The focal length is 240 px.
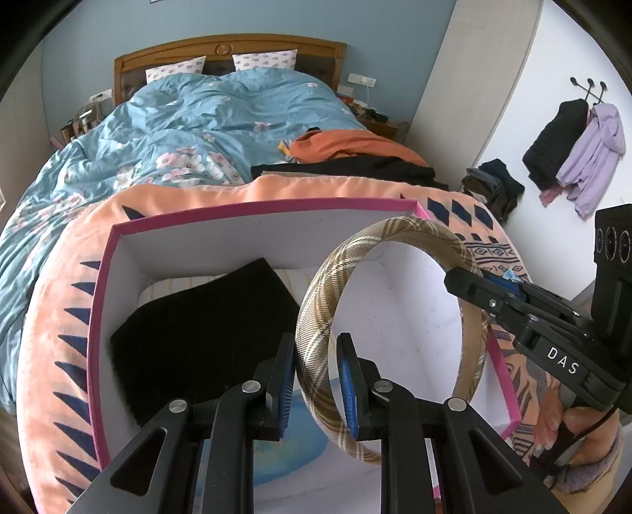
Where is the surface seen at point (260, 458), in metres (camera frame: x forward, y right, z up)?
(0.135, -0.040, -0.126)

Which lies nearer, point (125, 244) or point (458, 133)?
point (125, 244)

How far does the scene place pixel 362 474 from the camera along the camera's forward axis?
0.160 metres

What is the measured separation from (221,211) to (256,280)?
0.239 ft

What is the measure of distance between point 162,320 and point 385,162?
0.599 meters

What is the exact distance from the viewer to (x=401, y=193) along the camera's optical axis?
40.3 centimetres

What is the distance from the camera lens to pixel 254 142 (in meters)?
0.645

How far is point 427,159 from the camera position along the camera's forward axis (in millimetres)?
1696

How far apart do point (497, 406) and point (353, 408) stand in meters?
0.165

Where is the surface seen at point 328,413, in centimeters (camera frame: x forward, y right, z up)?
(9.9, 0.5, -6.0)

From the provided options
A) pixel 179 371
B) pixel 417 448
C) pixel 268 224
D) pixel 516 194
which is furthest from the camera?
pixel 516 194

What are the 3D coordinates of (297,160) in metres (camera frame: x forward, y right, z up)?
(0.623, -0.054, 0.333)

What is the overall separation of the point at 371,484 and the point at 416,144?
2255 millimetres

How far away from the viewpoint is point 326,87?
1.056m

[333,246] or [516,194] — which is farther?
[516,194]

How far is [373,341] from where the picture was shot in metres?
0.239

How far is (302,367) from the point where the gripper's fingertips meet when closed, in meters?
0.031

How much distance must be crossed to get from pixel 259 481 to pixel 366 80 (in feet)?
6.901

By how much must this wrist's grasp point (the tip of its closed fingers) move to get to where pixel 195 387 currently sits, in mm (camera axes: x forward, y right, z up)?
(20, -89, -44)

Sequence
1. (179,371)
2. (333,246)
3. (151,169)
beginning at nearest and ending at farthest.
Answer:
(179,371) → (333,246) → (151,169)

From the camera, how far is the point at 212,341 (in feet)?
0.584

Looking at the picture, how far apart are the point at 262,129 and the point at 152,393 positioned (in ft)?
2.710

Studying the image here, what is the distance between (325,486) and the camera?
0.151 metres

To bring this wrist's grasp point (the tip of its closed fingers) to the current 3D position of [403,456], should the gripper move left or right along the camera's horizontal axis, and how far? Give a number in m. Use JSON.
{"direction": "right", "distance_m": 0.022}

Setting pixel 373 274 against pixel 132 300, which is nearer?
pixel 132 300

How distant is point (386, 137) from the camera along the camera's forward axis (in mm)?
1573

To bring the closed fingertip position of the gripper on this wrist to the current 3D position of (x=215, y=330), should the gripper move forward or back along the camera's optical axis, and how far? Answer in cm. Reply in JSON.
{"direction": "forward", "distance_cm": 5.4}
